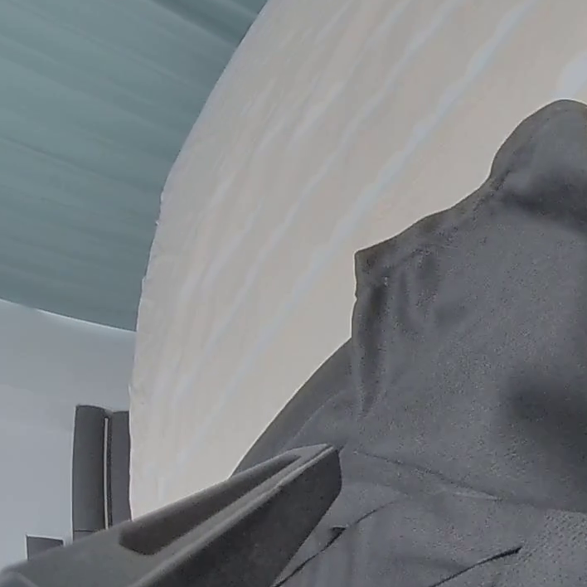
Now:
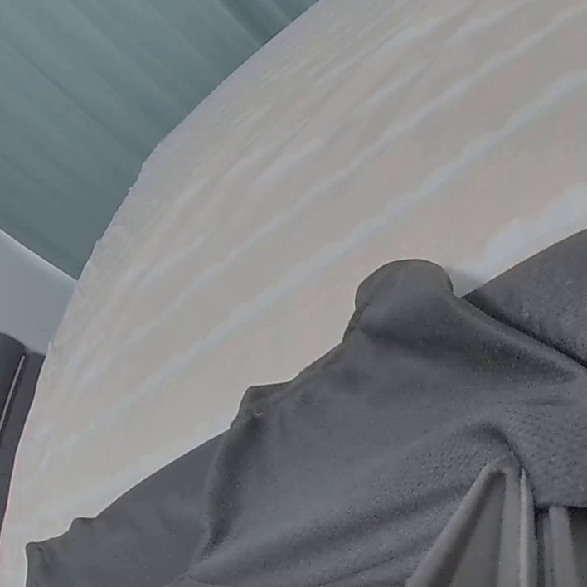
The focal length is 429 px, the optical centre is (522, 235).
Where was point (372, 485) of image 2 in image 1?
[527, 306]
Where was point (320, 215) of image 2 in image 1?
[371, 138]
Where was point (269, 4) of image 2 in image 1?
[230, 4]
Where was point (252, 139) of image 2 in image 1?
[269, 116]
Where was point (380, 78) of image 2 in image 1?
[383, 7]
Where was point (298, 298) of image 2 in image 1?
[377, 213]
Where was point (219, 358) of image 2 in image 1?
[312, 303]
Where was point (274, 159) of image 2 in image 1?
[300, 119]
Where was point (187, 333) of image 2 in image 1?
[270, 300]
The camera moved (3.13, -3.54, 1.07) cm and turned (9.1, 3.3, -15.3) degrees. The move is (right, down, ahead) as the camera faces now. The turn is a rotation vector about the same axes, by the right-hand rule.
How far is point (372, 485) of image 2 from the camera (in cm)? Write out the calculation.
Same point in image 1: (527, 306)
Lens distortion: too large to triangulate
Depth by eye ≈ 11.6 cm
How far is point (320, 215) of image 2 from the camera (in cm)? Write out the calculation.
Same point in image 1: (371, 138)
Lens distortion: too large to triangulate
Depth by eye ≈ 27.1 cm
